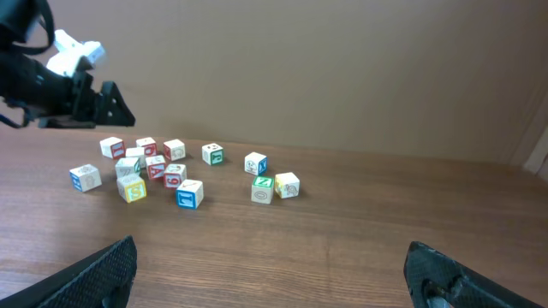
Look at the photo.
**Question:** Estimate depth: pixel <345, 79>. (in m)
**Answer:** About 0.574 m from the camera.

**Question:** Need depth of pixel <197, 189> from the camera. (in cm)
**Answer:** Pixel <197, 189> sits about 40.9 cm away.

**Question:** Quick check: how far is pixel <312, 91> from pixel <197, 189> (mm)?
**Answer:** About 322 mm.

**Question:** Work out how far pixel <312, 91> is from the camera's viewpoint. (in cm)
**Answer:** Roughly 58.7 cm from the viewpoint.

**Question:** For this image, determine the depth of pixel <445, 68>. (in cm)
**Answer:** Pixel <445, 68> sits about 55.2 cm away.

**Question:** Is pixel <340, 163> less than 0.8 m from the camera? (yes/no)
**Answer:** yes

